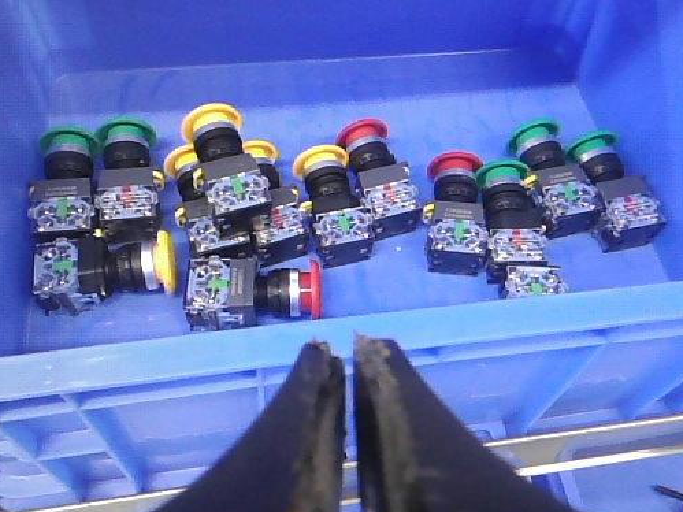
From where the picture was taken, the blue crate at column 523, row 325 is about 239 millimetres away.
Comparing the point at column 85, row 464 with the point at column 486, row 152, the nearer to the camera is the point at column 85, row 464.
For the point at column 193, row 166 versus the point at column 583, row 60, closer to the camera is the point at column 193, row 166.
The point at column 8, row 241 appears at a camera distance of 372 millimetres.
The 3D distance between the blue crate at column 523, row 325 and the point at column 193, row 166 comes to 252 millimetres.
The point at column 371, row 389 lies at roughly 95 millimetres from the camera.
